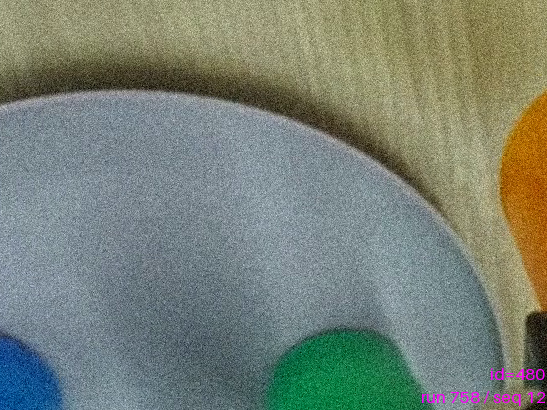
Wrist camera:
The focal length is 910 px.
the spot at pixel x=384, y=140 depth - 31.3 cm
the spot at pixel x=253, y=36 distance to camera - 29.4 cm
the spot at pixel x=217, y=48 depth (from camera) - 29.5 cm
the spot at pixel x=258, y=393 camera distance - 35.2 cm
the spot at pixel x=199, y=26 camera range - 29.2 cm
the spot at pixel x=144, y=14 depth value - 29.0 cm
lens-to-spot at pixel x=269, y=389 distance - 34.4 cm
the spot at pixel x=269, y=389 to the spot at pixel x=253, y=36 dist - 13.2 cm
